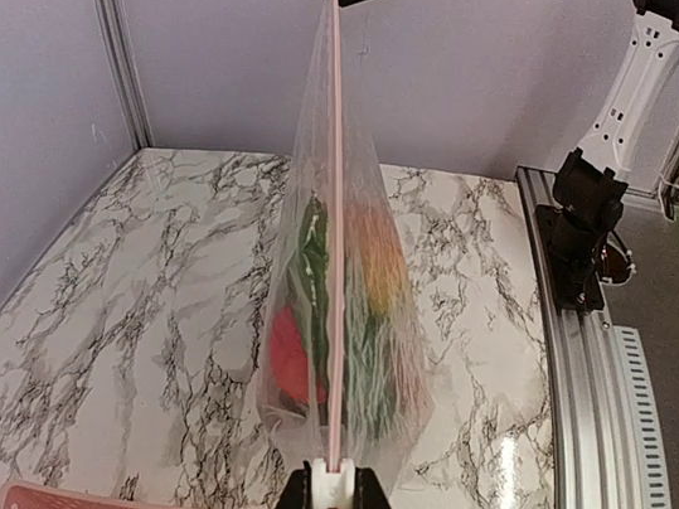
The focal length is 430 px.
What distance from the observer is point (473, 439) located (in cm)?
35.9

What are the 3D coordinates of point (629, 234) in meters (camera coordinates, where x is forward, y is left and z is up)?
(0.565, -0.457, 0.033)

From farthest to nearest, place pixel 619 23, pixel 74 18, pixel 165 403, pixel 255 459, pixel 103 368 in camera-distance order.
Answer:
pixel 74 18 → pixel 619 23 → pixel 103 368 → pixel 165 403 → pixel 255 459

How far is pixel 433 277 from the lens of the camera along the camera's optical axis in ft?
1.672

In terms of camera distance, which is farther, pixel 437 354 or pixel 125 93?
pixel 125 93

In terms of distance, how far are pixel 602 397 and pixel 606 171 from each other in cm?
24.6

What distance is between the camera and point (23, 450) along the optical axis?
0.331 metres

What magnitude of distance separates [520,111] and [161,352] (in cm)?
62.8

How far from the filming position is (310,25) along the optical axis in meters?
0.597

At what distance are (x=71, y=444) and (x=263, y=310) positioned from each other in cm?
26.2

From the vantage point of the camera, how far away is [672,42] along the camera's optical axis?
0.315 meters

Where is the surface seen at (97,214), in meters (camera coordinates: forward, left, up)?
(0.615, 0.393, 0.067)

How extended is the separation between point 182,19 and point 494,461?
0.766 meters

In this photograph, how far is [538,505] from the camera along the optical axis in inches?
11.99

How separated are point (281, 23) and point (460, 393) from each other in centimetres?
58.2

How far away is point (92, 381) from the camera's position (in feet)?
1.311

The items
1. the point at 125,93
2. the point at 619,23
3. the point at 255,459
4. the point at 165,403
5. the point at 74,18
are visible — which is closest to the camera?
the point at 255,459

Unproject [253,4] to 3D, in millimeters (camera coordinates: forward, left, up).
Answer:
(584, 132, 395)

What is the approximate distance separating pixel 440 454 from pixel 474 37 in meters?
0.561

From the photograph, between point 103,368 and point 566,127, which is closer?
point 103,368

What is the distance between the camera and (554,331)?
44.4cm

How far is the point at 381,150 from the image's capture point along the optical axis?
0.725 m

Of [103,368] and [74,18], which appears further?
[74,18]
